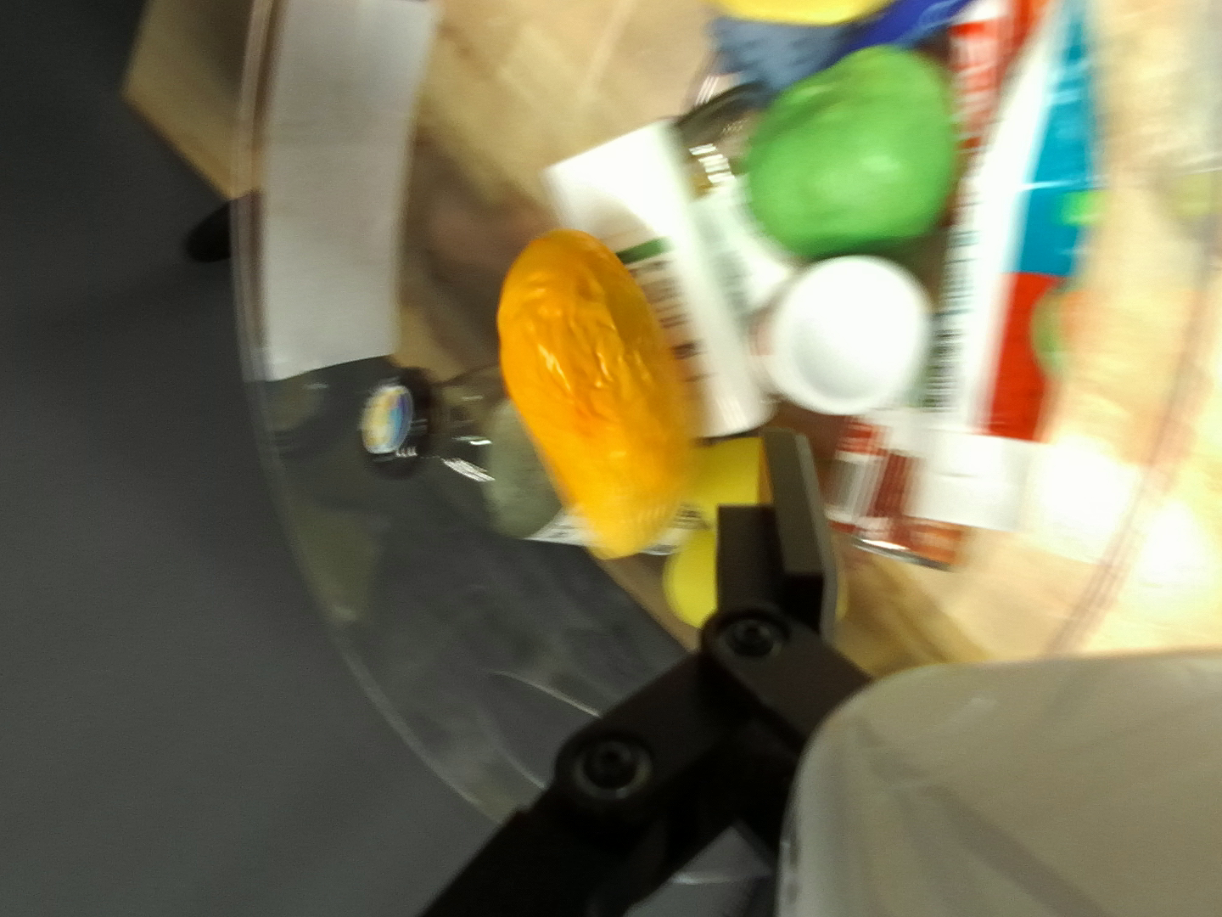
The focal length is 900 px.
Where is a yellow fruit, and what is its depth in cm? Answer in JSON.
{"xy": [587, 361], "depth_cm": 30.2}
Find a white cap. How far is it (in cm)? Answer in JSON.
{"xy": [842, 332], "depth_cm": 27.7}
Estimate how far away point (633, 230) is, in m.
0.315
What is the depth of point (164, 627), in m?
0.417
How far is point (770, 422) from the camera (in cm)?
35.8
